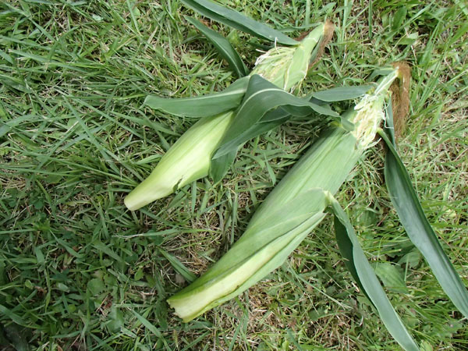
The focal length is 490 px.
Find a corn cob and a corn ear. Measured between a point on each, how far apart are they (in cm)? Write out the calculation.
Corn cob: pixel (287, 210), depth ≈ 42.5 cm
Corn ear: pixel (218, 125), depth ≈ 44.3 cm
Offset in the image plane ≈ 9.8 cm
Depth offset = 44.3 − 42.5 = 1.8 cm
Distance = √(offset in the image plane² + depth offset²) = √(9.8² + 1.8²) = 10.0 cm
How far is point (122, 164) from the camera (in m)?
0.47
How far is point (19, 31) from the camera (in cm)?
48.8
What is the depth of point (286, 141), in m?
0.50
